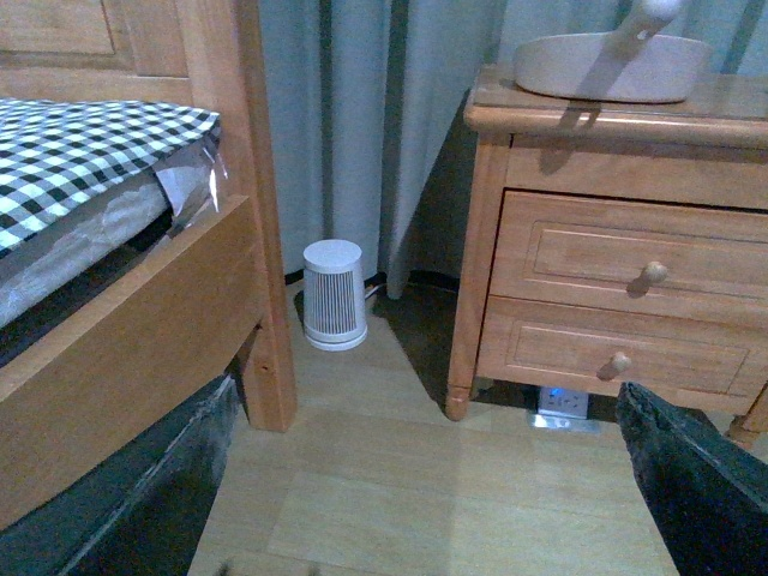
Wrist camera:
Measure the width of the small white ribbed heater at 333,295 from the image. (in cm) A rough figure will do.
It measures about 11 centimetres.
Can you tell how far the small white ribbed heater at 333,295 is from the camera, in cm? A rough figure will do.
The small white ribbed heater at 333,295 sits about 89 centimetres away.
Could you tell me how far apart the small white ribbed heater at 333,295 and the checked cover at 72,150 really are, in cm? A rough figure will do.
Just about 57 centimetres.
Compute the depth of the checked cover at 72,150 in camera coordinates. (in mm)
Depth: 340 millimetres.
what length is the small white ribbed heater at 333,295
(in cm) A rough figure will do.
It's 22 centimetres long.
